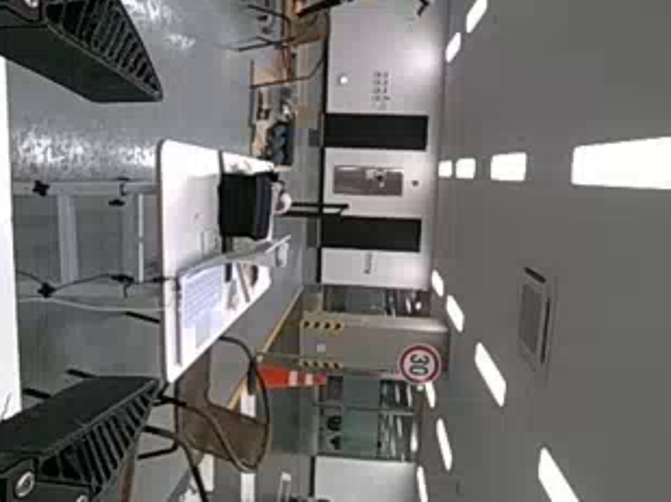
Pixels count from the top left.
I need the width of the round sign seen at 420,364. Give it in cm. Approximately 44.0 centimetres.
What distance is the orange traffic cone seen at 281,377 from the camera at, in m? Approximately 4.883 metres.
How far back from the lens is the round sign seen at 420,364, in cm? Approximately 521.0 centimetres.
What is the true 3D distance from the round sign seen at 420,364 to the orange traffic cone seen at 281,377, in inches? Approximately 60.5 inches.
